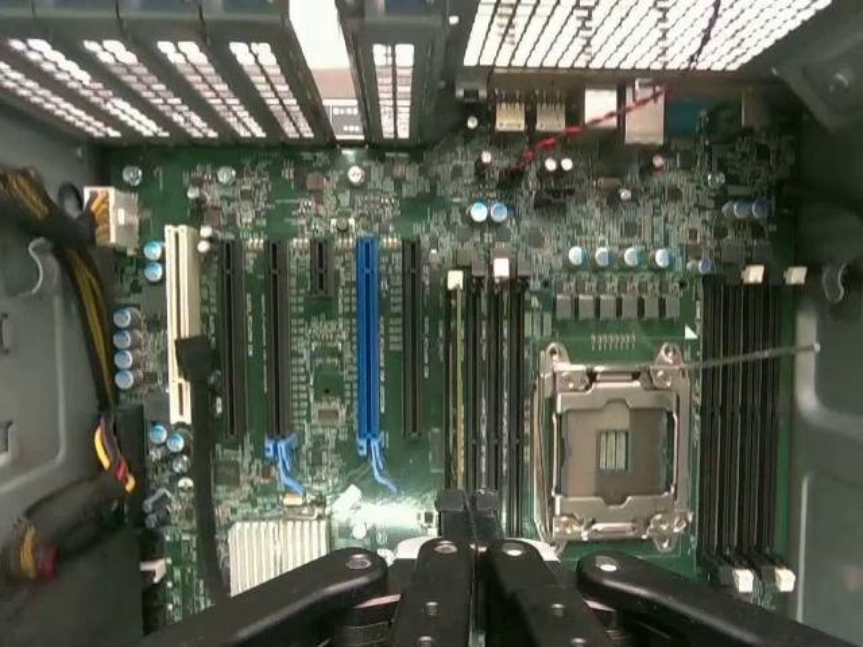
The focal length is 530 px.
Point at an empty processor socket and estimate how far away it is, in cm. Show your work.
Pixel: (612, 453)
Opposite edges: (612, 365), (612, 538)
Size in the image = 538 - 365 = 173 px
Physical size ≈ 8.3 cm
Depth = focal length · physical size / size in the image = 530 · 8.3 / 173 = 25.4 cm
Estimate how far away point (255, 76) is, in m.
0.168
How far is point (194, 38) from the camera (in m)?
0.143
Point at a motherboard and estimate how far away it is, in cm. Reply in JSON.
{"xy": [336, 202], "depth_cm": 24.4}
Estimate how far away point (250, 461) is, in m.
0.248
